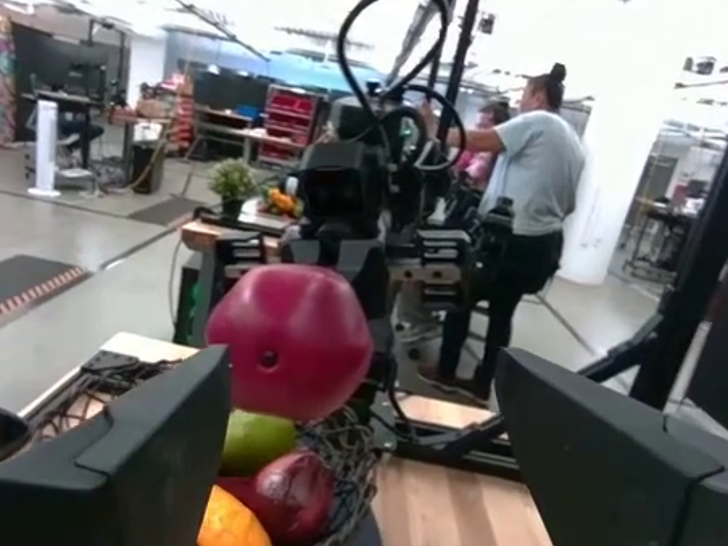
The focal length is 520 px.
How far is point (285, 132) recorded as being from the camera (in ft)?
17.747

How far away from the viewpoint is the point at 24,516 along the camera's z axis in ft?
0.135

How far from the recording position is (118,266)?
3485 mm

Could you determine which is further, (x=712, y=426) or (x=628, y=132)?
(x=628, y=132)

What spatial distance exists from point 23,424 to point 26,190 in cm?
512.6

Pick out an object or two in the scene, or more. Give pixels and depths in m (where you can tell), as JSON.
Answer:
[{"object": "person", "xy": [527, 197], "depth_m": 2.392}, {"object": "apple", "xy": [289, 342]}]

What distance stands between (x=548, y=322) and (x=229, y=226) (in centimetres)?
299.9

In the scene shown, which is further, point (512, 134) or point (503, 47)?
point (503, 47)

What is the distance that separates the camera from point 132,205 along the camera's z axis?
16.460 ft

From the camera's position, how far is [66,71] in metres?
5.030

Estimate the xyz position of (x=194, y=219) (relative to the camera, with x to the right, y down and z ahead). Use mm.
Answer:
(-583, -181, 1750)

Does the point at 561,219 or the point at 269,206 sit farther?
the point at 561,219

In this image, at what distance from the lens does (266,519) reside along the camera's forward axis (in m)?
0.455

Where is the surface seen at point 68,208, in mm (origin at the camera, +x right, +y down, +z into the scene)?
(-2665, -581, 4508)

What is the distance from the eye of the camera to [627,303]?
507.6cm

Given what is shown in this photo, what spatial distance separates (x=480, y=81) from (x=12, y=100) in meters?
4.861

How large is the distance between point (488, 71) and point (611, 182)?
1.597 meters

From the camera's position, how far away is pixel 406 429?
2.372ft
